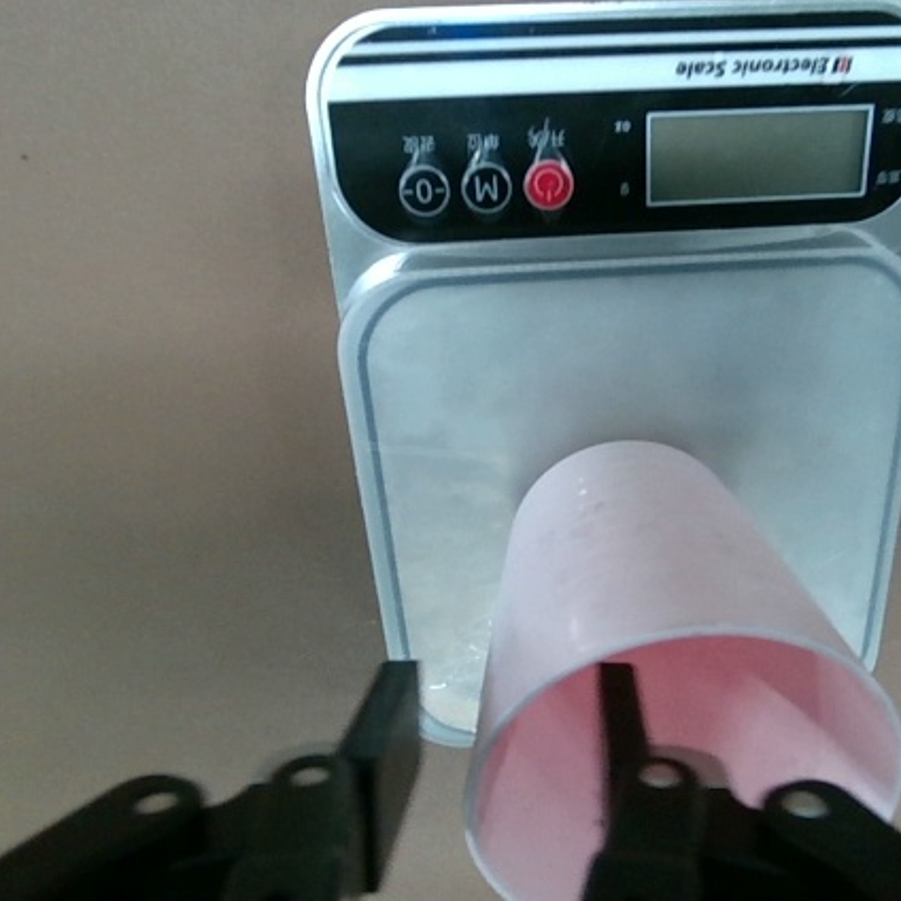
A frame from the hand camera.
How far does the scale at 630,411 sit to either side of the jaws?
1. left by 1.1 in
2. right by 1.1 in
2. right by 1.1 in
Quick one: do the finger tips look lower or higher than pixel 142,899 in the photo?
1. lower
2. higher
2. higher
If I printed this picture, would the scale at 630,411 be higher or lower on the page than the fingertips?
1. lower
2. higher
2. higher
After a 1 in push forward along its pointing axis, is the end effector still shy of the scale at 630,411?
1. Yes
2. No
1. Yes
